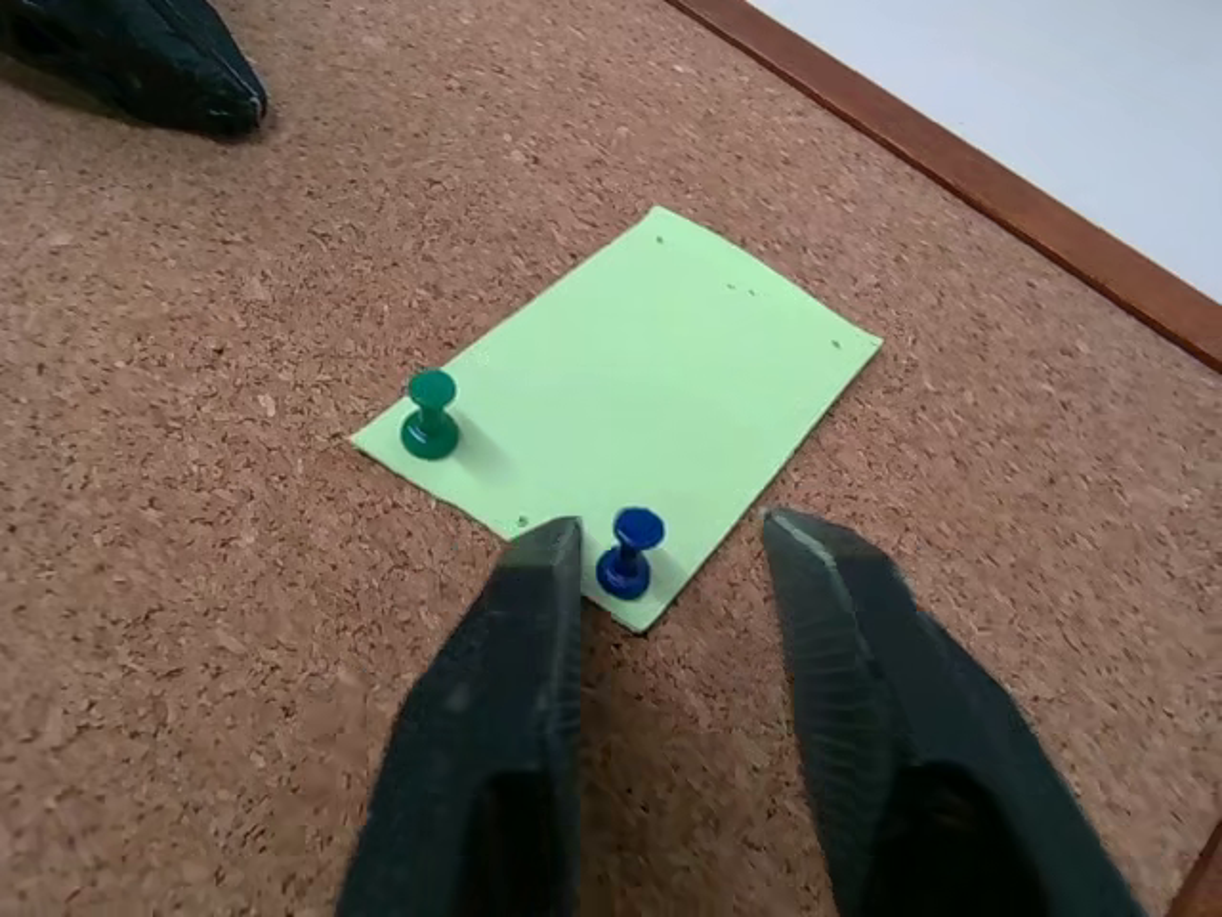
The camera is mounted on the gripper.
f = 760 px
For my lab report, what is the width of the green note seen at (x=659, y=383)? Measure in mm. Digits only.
52

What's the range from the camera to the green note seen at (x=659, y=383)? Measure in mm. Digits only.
126

